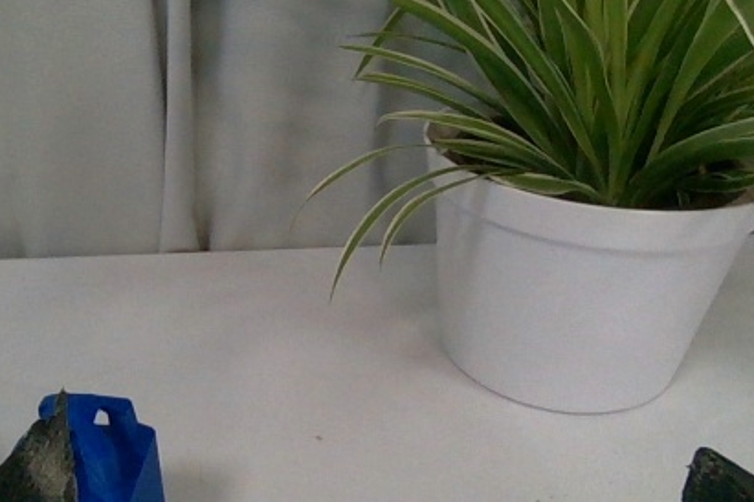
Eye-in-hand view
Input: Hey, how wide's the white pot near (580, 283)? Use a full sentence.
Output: The real-world width of the white pot near (580, 283) is close to 14.1 cm.
